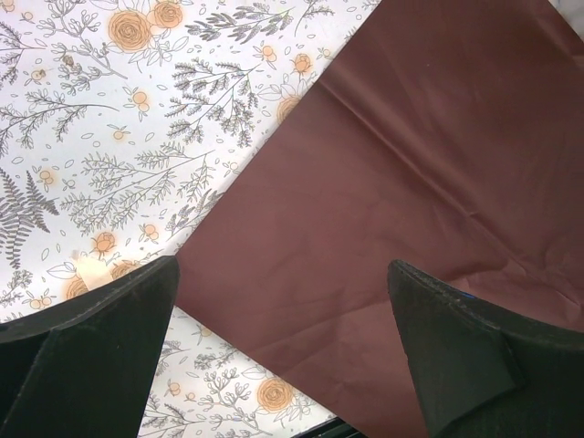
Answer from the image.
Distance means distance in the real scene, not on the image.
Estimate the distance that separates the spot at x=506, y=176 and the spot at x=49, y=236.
It comes to 50.8 cm.
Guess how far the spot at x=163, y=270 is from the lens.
Close to 13.3 cm.
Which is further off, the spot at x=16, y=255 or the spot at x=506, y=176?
The spot at x=506, y=176 sits farther back.
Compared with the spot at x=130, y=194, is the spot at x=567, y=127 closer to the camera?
No
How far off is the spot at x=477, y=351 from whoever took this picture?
That's 8.0 cm.
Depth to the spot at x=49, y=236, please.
About 34.3 cm.
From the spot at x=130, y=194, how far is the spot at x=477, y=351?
Estimated: 34.3 cm.
